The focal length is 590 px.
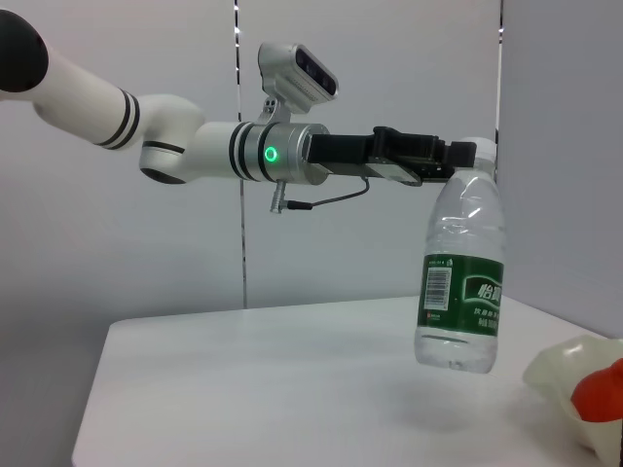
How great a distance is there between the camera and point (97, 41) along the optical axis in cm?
79.8

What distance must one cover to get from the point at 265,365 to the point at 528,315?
0.401 m

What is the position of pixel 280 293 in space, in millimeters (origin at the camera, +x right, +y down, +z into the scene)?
(-58, 91, 913)

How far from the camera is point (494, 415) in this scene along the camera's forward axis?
1.692 feet

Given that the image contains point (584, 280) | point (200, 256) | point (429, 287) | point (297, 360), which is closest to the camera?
point (429, 287)

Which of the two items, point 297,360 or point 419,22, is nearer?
point 297,360

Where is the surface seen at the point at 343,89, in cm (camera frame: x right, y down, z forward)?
(3.7, -21.8, 88.2)

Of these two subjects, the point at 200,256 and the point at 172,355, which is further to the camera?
the point at 200,256

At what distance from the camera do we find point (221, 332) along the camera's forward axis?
761 millimetres

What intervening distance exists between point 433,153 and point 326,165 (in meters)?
0.095

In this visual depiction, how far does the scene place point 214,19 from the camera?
82.8cm

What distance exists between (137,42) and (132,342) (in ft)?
1.328

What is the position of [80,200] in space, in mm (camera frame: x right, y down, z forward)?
(-330, -47, 824)

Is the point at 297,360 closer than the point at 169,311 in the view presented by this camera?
Yes

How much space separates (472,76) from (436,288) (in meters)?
0.577

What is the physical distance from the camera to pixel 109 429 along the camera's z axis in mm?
497

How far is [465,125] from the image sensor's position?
92.9cm

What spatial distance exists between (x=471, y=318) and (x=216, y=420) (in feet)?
0.778

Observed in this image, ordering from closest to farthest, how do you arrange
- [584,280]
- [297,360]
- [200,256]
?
1. [297,360]
2. [584,280]
3. [200,256]

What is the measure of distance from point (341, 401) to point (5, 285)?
52.8 centimetres

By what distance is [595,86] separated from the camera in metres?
0.732

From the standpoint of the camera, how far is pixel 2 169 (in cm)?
79.2

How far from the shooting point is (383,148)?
0.465m
